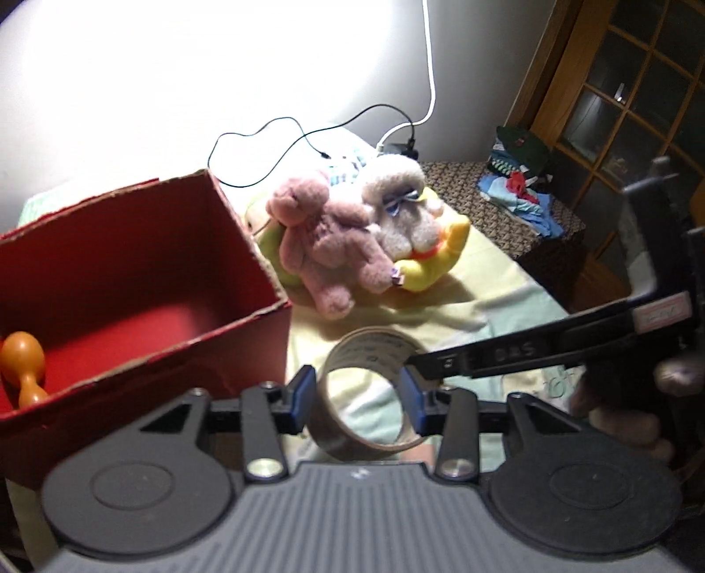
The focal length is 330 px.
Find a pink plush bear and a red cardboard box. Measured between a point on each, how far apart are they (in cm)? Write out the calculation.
Pink plush bear: at (326, 245), depth ≈ 31.4 cm
Red cardboard box: at (145, 293), depth ≈ 30.8 cm
Difference in the image plane ≈ 21.3 cm
Depth difference = 31.4 - 30.8 = 0.6 cm
Distance = sqrt(difference in the image plane^2 + depth difference^2) = sqrt(21.3^2 + 0.6^2) = 21.3 cm
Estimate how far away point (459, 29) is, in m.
0.74
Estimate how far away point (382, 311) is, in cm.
37.0
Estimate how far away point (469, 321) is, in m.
0.39
